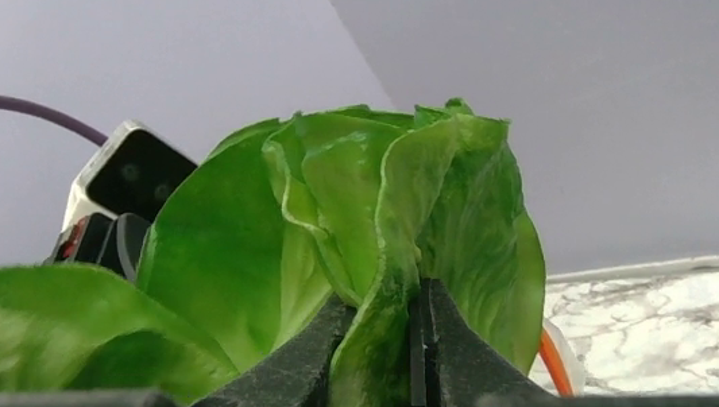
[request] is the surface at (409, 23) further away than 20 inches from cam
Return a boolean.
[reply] true
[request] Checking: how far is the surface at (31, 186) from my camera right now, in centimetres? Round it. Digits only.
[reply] 66
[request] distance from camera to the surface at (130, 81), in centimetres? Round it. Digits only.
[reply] 73
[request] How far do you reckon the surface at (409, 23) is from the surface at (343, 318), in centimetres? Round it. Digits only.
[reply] 76
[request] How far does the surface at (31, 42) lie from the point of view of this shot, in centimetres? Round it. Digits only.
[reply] 68
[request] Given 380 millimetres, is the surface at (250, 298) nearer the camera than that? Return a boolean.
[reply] true
